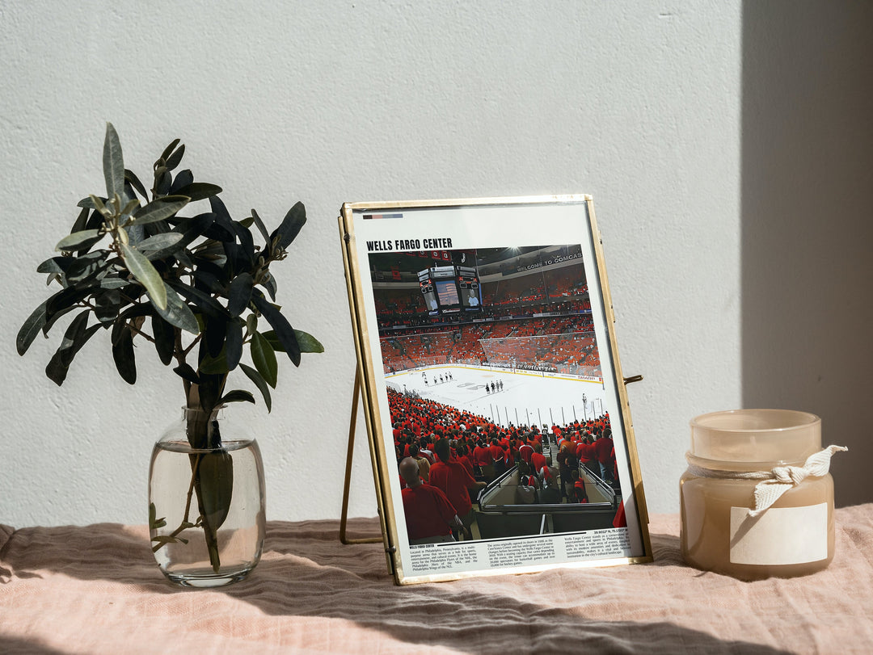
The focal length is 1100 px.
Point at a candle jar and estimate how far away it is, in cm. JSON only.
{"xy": [733, 494], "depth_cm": 62.0}
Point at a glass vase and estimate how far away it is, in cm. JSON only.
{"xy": [206, 501], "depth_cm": 61.9}
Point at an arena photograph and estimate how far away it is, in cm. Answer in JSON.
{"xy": [494, 393], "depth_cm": 66.8}
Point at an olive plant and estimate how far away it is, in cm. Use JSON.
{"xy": [174, 304], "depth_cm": 57.8}
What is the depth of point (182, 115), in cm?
77.9
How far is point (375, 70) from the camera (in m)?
0.793
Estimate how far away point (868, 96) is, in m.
0.838
